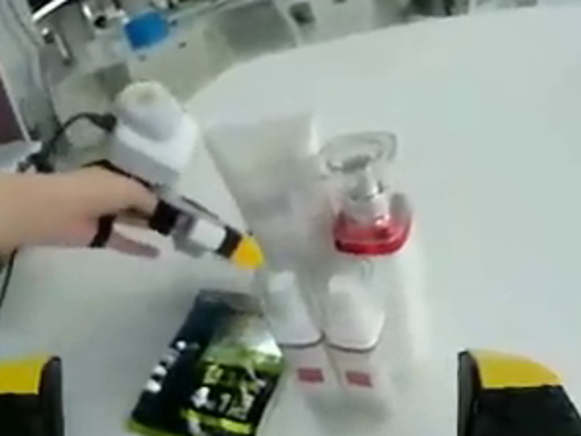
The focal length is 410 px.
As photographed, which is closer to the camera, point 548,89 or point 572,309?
point 572,309

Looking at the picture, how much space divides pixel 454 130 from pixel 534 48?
1.176 feet

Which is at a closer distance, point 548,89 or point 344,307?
point 344,307

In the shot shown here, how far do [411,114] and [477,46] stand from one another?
33.4 centimetres

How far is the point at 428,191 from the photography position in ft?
1.402

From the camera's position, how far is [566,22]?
71.8cm

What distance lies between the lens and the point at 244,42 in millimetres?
2085

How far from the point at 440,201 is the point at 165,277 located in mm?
306

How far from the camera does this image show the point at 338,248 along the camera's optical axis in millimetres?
214

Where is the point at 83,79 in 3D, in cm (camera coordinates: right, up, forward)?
(-182.7, 120.3, 320.8)

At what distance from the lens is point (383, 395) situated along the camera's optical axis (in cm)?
23.1

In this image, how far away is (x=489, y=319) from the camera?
10.98 inches

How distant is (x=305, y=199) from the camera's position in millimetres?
221

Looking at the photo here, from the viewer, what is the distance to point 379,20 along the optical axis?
2.263 m

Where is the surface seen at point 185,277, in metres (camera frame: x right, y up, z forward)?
(-0.113, -0.066, 0.440)

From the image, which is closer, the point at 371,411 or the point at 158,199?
the point at 371,411

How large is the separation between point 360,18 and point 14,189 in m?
2.336

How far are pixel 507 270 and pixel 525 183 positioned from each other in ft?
0.403

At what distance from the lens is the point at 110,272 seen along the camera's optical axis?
0.492 meters

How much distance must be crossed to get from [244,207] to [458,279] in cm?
19.5

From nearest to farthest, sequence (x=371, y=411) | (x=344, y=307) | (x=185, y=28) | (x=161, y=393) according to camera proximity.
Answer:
1. (x=344, y=307)
2. (x=371, y=411)
3. (x=161, y=393)
4. (x=185, y=28)

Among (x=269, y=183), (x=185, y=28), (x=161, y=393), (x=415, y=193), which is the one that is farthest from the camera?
(x=185, y=28)

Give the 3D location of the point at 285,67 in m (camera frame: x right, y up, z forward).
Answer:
(-0.010, 0.392, 1.040)
